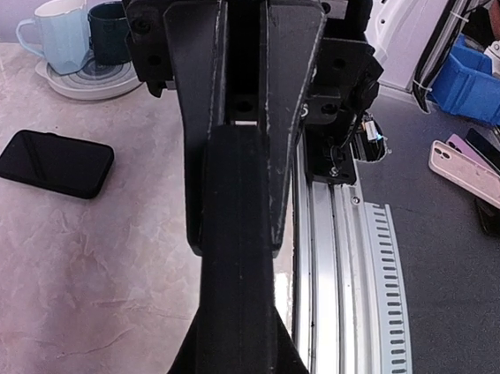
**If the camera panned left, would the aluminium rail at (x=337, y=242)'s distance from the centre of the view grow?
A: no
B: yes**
B

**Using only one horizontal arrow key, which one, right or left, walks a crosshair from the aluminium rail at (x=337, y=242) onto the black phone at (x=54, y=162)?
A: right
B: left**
B

